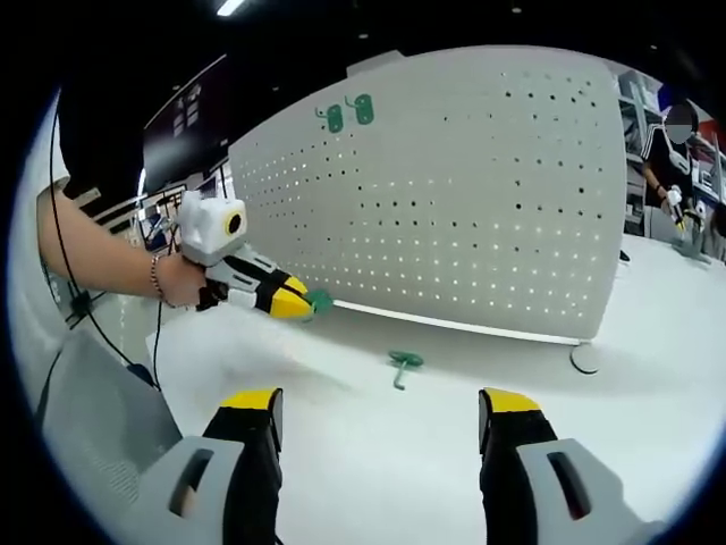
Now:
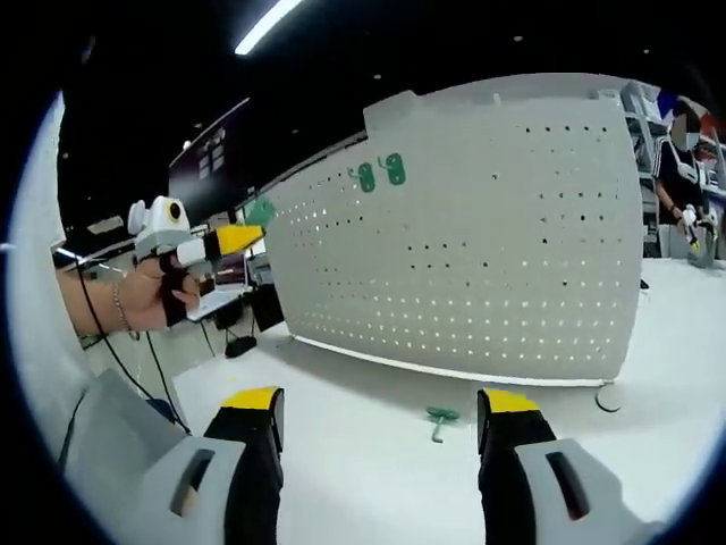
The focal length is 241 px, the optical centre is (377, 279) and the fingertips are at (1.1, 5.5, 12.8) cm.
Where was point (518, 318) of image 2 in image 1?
[489, 263]
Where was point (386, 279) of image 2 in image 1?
[351, 219]
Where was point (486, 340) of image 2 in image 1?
[453, 283]
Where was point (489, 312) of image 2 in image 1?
[457, 254]
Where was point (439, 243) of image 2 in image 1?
[406, 182]
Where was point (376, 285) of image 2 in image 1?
[340, 225]
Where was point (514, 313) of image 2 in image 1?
[484, 257]
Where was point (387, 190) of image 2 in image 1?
[354, 129]
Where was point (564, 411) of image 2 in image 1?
[536, 367]
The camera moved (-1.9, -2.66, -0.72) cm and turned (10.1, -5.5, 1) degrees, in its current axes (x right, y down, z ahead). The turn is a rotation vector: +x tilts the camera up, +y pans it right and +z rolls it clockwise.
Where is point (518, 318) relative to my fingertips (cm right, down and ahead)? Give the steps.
Match in image 1: (489, 263)
Lens distortion: too large to triangulate
Depth ≈ 26.9 cm
Right of the camera ≈ 18.3 cm
Down from the camera ≈ 5.0 cm
From the fingertips = (right, down, depth) - fingertips = (18.3, 5.0, 26.9) - (1.1, 5.5, 12.8) = (17.2, -0.5, 14.1) cm
Between the fingers? no
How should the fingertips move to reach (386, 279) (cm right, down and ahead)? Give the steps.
Match in image 1: (351, 219)
Lens distortion: too large to triangulate
Depth ≈ 37.3 cm
Right of the camera = (x - centre x) · depth / focal length = (386 - 377) · 37.3 / 241 = 1.4 cm
Down from the camera = (y - centre y) · depth / focal length = (279 - 279) · 37.3 / 241 = 0.0 cm
From the fingertips = (right, down, depth) - fingertips = (1.4, 0.0, 37.3) - (1.1, 5.5, 12.8) = (0.3, -5.5, 24.5) cm
Between the fingers? no
